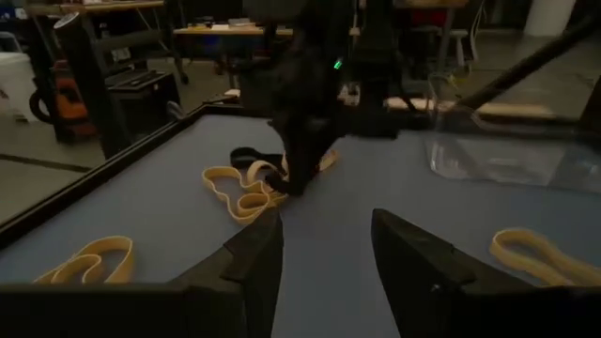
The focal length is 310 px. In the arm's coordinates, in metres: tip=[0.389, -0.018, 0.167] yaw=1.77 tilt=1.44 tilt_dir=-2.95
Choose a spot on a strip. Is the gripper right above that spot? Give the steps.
Strip: pixel (570, 271)
Spot straight below the gripper: below the picture
Offset right in the picture ~ 0.239 m
Offset up in the picture ~ 0.117 m
Picture right, in the arm's axes = (cos(yaw), sin(yaw)) = (cos(1.77), sin(1.77)) = (-0.198, 0.980)
Picture up, in the arm's axes = (-sin(yaw), cos(yaw)) = (-0.980, -0.198)
Move = offset right * picture right + offset up * picture up = 0.239 * (-0.198, 0.980) + 0.117 * (-0.980, -0.198) = (-0.162, 0.211) m
Target = tip + move = (0.389, -0.018) + (-0.162, 0.211) = (0.227, 0.193) m
Distance to move = sqrt((-0.162)**2 + 0.211**2) = 0.266 m
Lined up (within 0.02 m)? 0.266 >= 0.02, so no
